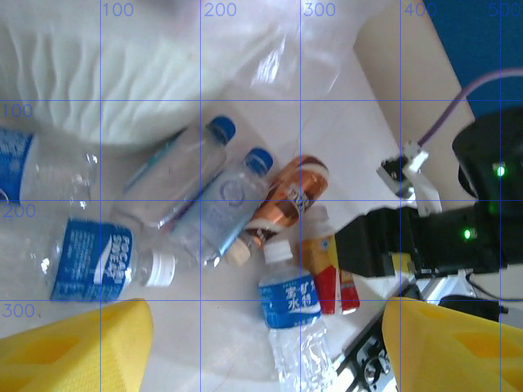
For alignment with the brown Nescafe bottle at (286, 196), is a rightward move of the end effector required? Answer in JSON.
{"value": true}
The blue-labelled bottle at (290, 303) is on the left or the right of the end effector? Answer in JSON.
{"value": "right"}
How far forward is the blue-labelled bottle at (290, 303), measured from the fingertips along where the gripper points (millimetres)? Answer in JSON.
{"value_mm": 176}
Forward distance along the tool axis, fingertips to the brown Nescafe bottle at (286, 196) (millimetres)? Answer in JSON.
{"value_mm": 259}
